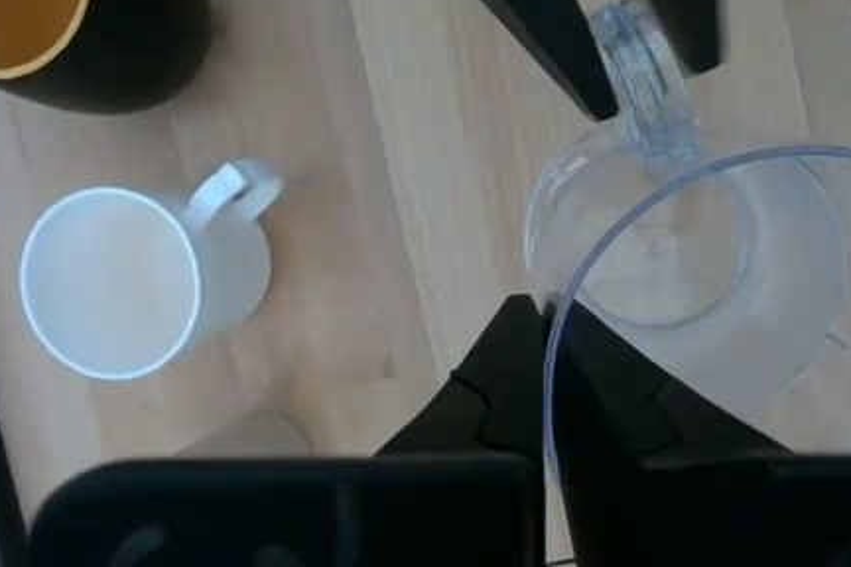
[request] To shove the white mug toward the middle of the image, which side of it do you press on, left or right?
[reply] left
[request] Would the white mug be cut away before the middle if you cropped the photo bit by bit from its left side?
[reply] yes
